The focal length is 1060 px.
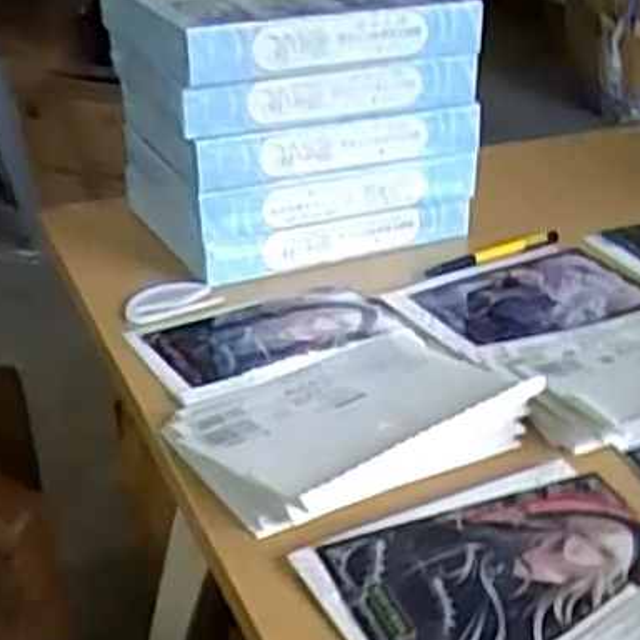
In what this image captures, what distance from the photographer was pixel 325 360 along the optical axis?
719 mm

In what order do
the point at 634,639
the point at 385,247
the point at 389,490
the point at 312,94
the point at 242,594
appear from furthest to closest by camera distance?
the point at 385,247 > the point at 312,94 > the point at 389,490 > the point at 242,594 > the point at 634,639

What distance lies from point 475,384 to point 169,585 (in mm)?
465

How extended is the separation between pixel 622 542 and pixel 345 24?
16.86 inches

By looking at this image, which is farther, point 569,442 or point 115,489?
point 115,489

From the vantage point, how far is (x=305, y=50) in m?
0.791

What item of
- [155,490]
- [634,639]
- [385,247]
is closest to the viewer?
[634,639]

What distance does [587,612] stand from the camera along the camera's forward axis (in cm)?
49.6

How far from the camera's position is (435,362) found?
0.685 m

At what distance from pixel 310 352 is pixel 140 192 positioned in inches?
13.63

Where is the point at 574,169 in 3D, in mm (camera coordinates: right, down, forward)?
(254, -150, 1063)

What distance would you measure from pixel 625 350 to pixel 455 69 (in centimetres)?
27.3

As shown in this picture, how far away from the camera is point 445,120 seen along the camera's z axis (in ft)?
2.855

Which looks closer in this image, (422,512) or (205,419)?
(422,512)

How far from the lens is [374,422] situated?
0.614m

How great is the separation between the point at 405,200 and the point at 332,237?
7.6 cm

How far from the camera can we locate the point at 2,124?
2.624 m

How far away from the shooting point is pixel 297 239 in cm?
86.0

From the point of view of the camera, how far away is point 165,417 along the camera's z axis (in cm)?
66.8

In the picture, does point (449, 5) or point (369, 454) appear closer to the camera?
point (369, 454)

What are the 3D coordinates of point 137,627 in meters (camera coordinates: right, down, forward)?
(-0.265, 0.446, 1.532)

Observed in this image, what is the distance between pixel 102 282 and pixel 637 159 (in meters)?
0.545

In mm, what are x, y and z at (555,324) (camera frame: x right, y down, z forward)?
(175, 3, 782)
